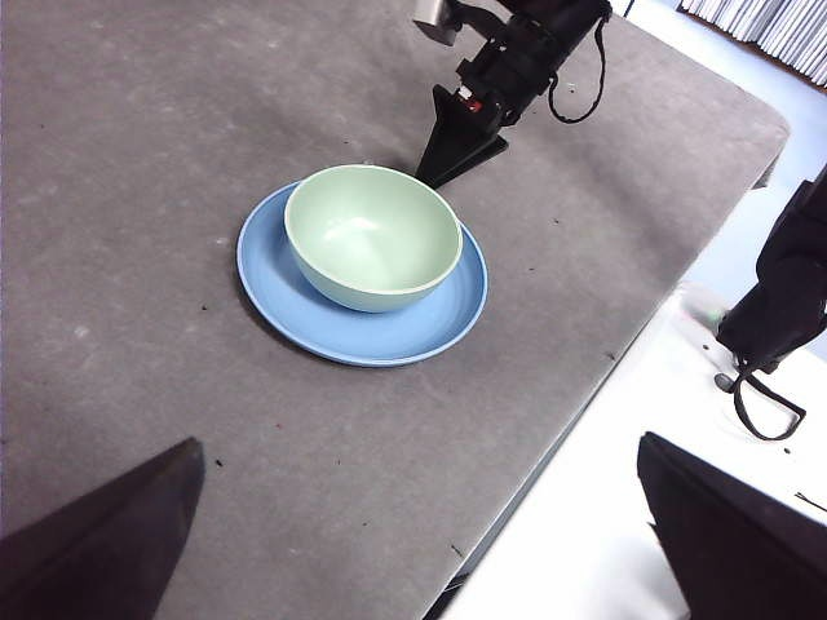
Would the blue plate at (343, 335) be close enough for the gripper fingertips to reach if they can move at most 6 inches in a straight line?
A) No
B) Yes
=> A
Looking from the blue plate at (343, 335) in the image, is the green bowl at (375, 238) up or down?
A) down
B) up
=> B
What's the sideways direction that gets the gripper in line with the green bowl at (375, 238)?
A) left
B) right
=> A
